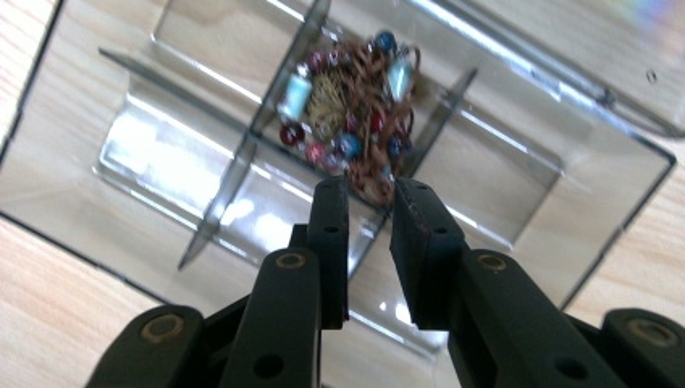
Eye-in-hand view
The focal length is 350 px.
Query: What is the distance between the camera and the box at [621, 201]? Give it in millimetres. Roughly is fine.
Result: 150
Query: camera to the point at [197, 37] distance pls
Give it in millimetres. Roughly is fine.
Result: 145
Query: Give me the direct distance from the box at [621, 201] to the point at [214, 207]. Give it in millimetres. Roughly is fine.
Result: 178
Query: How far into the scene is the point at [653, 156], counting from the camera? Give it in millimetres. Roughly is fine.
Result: 147
